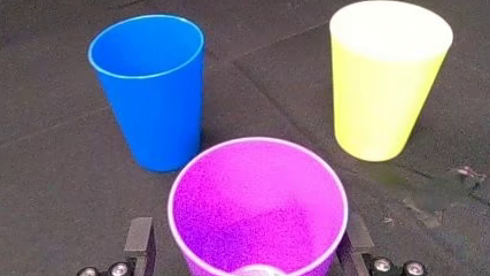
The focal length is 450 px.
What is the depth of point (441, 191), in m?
0.26
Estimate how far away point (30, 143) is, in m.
0.31
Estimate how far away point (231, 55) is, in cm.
38.0
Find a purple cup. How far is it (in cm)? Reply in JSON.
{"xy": [257, 206], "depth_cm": 18.9}
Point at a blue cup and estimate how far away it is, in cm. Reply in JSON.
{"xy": [146, 59], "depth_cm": 28.6}
